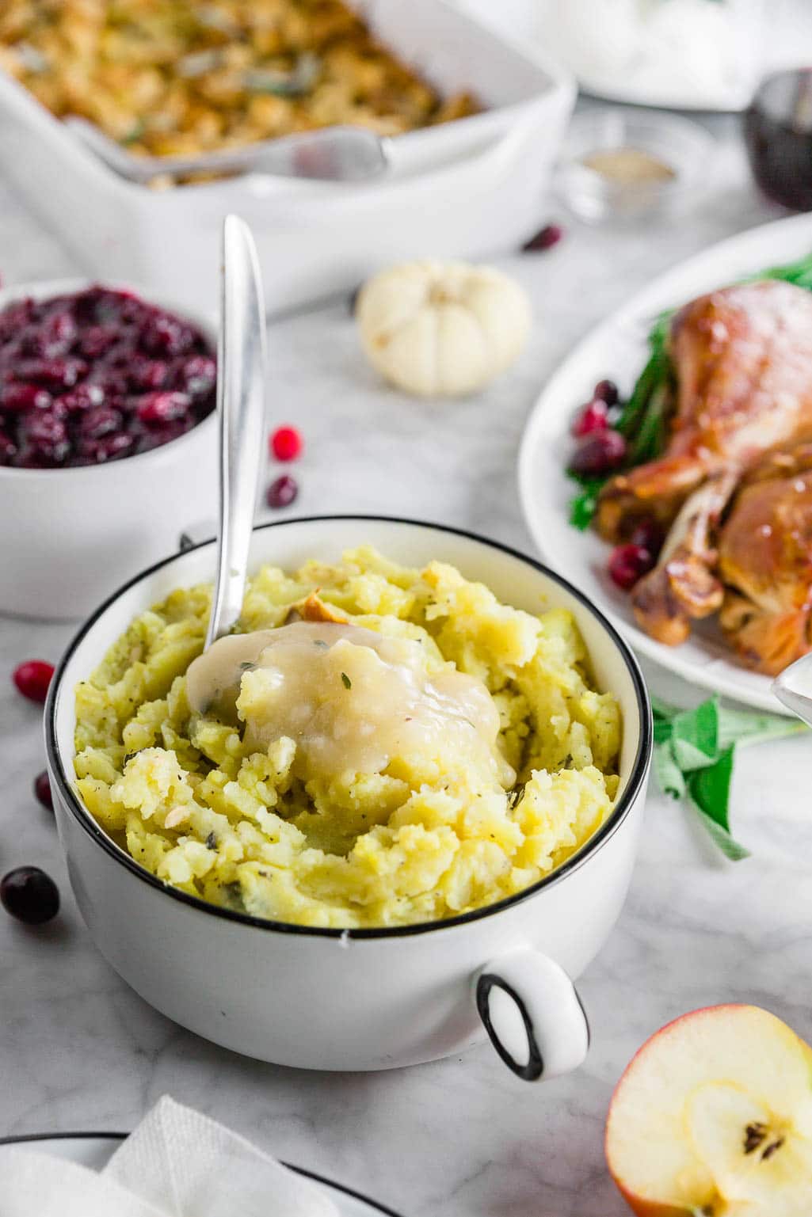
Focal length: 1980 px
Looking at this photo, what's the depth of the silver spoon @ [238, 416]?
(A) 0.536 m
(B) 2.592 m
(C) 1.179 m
A
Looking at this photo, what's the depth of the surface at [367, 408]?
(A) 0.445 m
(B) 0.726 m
B
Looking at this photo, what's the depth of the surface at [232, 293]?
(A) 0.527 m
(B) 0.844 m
A
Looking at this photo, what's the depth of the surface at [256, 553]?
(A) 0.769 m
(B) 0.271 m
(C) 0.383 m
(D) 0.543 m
D
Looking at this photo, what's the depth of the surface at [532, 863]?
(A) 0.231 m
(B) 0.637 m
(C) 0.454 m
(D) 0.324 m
C
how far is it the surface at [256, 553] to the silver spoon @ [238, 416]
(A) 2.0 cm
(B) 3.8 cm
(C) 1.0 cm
B
